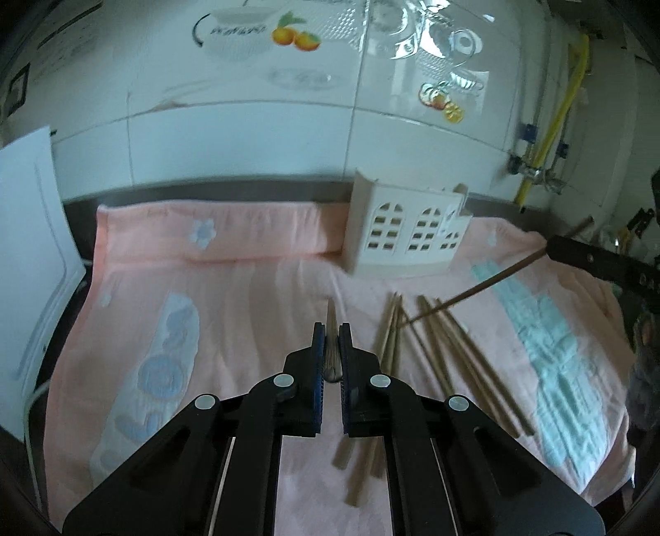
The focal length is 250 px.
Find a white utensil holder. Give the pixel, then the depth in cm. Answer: (406, 231), 32.9 cm
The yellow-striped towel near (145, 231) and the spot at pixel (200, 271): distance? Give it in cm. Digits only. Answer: no yellow-striped towel visible
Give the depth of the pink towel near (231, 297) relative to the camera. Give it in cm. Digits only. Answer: 29.5
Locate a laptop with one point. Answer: laptop not visible
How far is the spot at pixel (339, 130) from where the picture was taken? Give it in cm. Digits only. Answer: 32.4
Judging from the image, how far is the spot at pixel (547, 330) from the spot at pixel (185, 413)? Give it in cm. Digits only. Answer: 48.7
